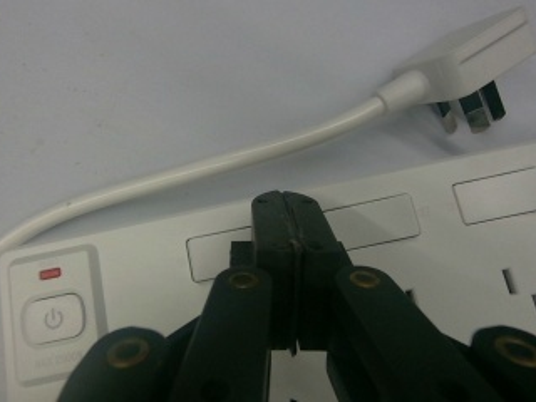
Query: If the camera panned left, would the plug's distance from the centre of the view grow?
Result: yes
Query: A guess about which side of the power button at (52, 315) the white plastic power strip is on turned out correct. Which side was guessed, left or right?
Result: right
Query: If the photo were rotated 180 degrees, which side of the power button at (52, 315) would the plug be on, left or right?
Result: left
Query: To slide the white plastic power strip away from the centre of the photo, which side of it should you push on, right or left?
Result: left
